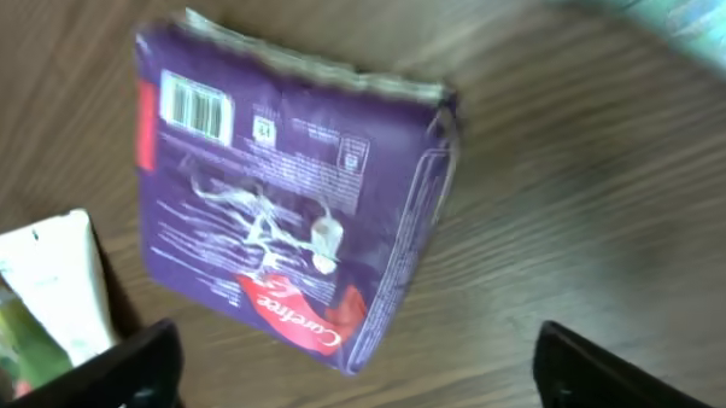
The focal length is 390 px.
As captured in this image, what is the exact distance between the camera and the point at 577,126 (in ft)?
0.520

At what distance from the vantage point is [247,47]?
19.0 cm

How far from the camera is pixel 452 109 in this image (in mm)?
172

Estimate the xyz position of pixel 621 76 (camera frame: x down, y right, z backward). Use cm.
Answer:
(-4.8, 9.8, -14.8)

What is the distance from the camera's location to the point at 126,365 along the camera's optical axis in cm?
7.2

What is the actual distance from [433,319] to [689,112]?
0.145m

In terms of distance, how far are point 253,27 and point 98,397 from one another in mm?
171

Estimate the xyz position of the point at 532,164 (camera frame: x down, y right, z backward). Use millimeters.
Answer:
(-17, 73, -169)

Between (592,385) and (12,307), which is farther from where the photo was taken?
(12,307)

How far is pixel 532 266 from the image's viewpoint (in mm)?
186

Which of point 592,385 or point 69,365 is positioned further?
point 69,365

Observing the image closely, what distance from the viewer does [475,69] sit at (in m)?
0.163

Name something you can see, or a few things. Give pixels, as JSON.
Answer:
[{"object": "barcode", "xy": [198, 105]}]

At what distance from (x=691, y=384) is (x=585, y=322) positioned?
0.052 m

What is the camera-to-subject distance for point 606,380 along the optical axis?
69mm

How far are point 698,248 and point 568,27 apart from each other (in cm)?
10.4

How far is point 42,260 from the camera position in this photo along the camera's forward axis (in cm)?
26.7

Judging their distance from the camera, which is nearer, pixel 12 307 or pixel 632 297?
pixel 632 297
